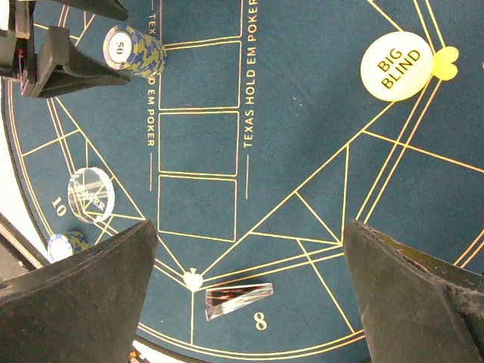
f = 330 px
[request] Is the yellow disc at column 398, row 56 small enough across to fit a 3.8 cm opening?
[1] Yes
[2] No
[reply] 2
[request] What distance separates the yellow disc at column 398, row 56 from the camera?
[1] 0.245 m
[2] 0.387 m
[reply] 1
